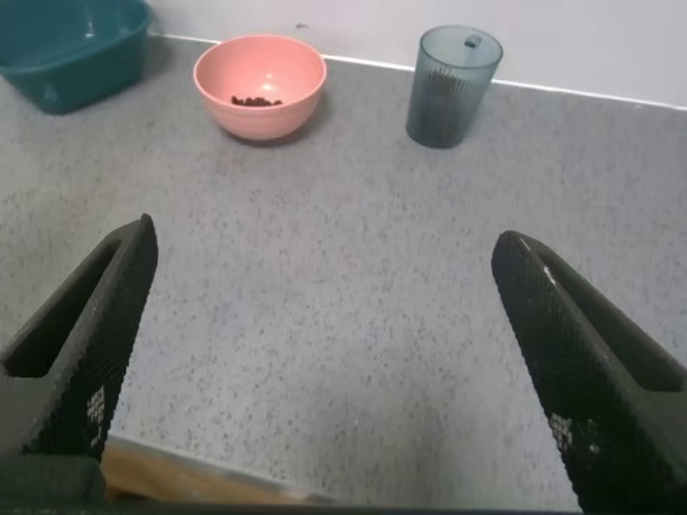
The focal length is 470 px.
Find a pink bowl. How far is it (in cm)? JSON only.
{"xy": [259, 86], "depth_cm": 58.4}
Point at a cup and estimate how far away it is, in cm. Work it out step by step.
Location: (452, 86)
Edges: (412, 79), (483, 94)
Size in the image = sqrt((483 - 412)^2 + (94 - 79)^2) = 73 px
Physical size: about 7.6 cm
Depth = focal length * physical size / size in the image = 470 * 7.6 / 73 = 48.9 cm
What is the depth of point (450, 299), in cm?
42.3
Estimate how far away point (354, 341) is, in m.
0.399
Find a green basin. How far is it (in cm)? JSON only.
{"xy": [57, 46], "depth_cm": 65.8}
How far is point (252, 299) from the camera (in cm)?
42.4
